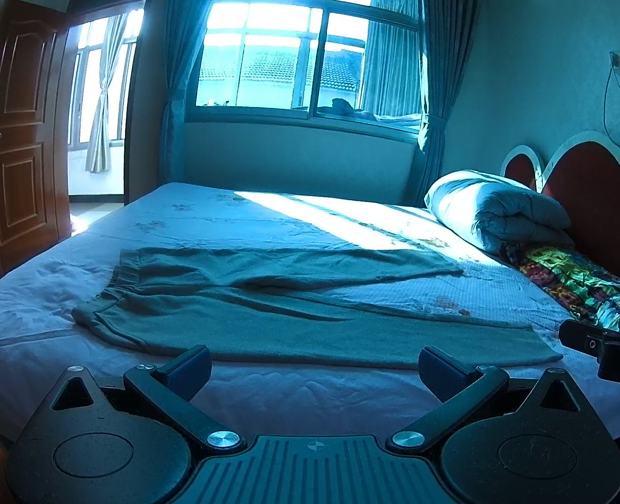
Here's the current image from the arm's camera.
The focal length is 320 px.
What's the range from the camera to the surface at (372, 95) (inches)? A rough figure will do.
95in
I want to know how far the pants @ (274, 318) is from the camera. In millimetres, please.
509mm
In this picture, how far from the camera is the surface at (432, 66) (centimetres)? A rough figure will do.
174cm
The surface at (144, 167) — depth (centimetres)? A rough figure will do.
186cm
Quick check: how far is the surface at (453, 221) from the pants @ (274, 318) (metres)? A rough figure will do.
0.97m
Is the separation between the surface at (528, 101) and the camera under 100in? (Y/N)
Y
